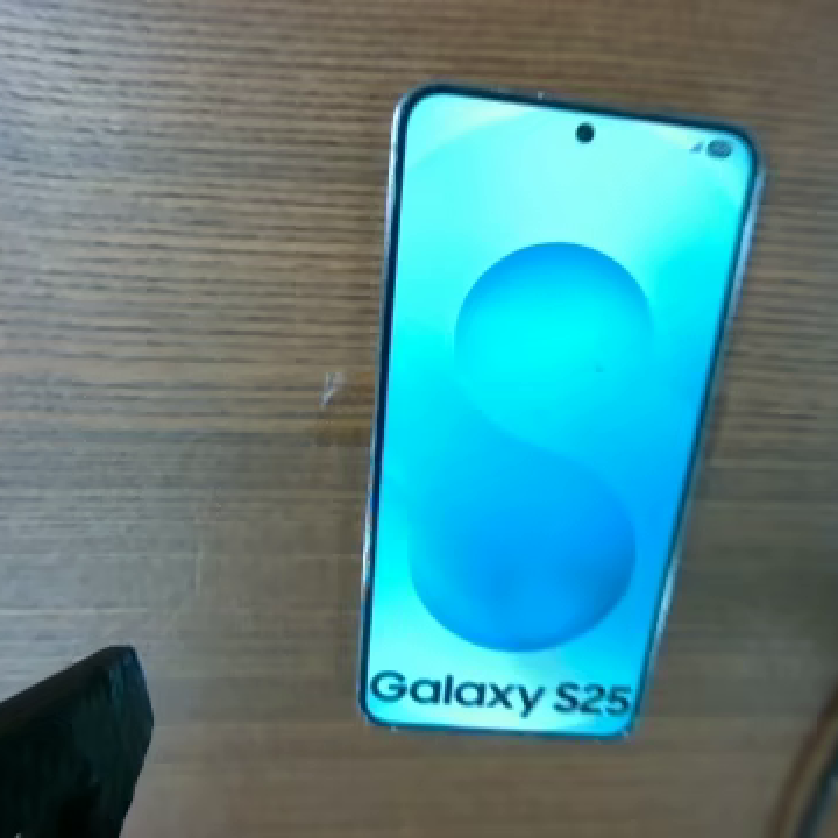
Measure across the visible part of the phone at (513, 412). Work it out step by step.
Actual span ≈ 6.9 cm
Edge pixels: (377, 402), (702, 427)
Apparent span = √((702 − 377)² + (427 − 402)²) = 326 px
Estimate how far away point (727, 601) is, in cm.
19.1
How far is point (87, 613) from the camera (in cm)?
17.5
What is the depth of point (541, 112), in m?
0.140
